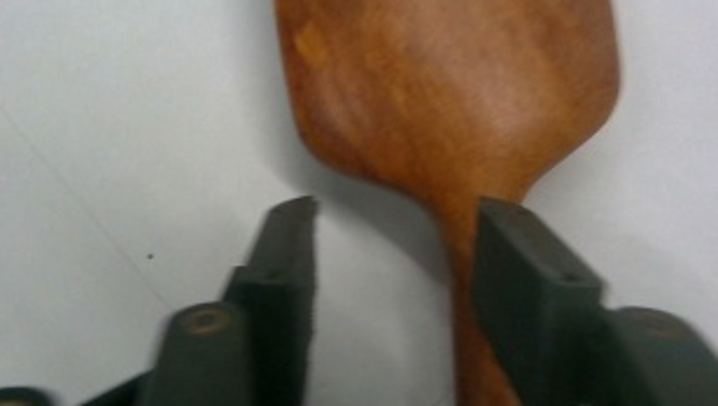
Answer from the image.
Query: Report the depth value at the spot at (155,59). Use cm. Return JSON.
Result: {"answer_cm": 16.8}
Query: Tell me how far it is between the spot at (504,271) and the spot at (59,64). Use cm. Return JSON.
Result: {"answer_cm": 16.3}
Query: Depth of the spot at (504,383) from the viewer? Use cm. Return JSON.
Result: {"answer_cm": 9.3}
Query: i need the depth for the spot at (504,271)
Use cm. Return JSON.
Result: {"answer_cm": 8.3}
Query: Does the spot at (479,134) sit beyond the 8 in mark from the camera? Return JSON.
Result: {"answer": false}
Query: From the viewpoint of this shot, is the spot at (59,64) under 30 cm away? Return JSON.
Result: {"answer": true}
